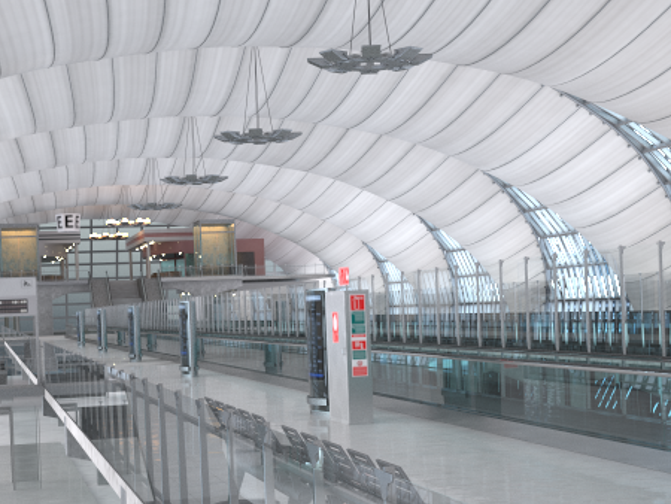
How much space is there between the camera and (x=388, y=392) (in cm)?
2029

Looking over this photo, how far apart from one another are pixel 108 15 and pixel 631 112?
22.7m

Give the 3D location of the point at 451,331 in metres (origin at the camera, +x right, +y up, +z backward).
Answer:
(1.92, -1.33, -21.95)

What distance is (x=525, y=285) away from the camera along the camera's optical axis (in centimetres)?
1880

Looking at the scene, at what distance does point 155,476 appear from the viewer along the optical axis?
1018 centimetres

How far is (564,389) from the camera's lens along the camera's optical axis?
1407cm

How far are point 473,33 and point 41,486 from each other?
24.0 metres

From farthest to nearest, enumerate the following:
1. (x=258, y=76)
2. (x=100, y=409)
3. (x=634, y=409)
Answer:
(x=258, y=76)
(x=100, y=409)
(x=634, y=409)

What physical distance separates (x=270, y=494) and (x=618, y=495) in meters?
5.25

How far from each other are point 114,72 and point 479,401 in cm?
4822

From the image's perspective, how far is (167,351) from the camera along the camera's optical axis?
148ft

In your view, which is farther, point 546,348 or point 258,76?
point 258,76

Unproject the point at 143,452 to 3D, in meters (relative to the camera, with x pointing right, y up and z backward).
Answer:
(-1.59, -1.67, -10.92)

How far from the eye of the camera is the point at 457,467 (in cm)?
1270

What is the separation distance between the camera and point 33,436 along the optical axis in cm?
5076

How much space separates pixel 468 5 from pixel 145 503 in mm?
39495

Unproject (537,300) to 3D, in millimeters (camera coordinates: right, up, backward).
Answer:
(2826, -682, -18476)

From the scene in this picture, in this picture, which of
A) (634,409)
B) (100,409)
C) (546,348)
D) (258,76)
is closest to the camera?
(634,409)

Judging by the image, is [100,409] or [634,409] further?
[100,409]

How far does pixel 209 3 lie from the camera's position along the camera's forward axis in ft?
152

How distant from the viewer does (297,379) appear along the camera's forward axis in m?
26.1

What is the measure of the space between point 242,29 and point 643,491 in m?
40.3
